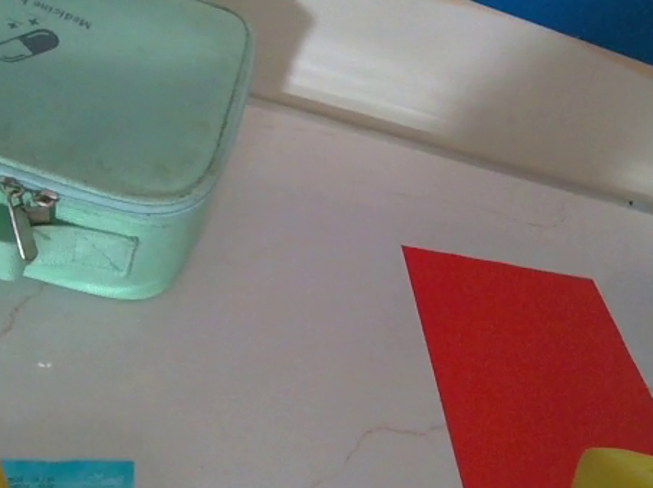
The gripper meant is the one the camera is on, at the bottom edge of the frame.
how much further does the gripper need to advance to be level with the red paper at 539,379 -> About 26.5cm, forward only.
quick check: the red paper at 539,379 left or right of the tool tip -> Right, I think.
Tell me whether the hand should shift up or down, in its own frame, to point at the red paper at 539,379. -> Shift down.
